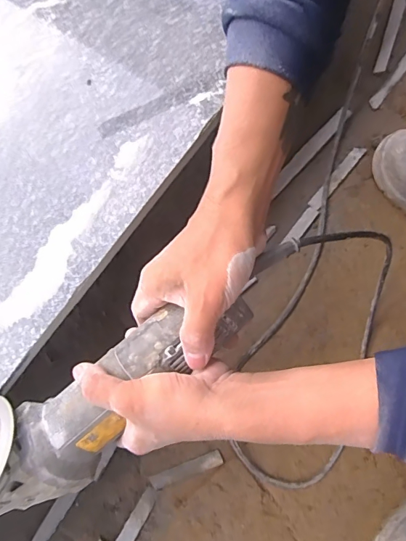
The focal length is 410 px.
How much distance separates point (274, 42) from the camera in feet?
0.889

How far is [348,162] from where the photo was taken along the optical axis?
0.605m

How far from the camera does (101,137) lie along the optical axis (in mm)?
416

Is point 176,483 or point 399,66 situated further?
point 399,66

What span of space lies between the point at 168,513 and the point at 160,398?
299 mm

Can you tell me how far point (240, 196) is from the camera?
0.283m

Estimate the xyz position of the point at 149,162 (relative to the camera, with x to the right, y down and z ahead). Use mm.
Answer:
(-45, -96, 402)

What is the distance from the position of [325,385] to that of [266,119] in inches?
7.31

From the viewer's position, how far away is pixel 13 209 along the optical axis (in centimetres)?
40.1

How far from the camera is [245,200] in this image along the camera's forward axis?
284 mm

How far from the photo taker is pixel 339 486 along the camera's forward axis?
0.475 metres

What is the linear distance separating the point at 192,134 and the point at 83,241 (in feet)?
0.463

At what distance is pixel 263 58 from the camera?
0.897 feet

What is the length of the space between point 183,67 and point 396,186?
1.056 feet

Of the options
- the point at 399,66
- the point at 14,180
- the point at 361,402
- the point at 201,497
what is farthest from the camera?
the point at 399,66

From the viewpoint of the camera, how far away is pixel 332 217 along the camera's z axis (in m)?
0.580

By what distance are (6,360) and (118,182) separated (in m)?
0.180

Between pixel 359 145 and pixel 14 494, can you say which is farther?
pixel 359 145

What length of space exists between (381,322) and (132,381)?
1.182 ft

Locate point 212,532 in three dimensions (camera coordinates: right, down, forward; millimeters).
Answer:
(13, 326, 485)

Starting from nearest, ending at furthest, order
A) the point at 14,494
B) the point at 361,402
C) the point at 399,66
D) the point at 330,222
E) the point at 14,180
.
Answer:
the point at 361,402, the point at 14,494, the point at 14,180, the point at 330,222, the point at 399,66

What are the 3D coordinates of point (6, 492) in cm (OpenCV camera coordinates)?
(-14.8, 17.2, 32.5)

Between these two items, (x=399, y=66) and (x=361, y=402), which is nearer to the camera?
(x=361, y=402)
